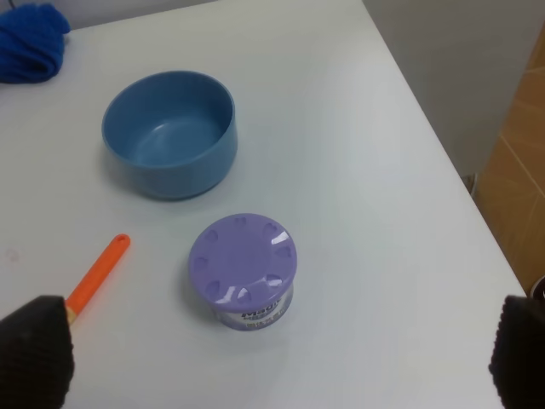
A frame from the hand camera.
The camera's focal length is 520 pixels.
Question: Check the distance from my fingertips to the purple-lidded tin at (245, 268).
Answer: 23.6 cm

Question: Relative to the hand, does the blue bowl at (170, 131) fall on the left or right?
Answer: Left

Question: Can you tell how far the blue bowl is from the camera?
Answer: 49.7 cm

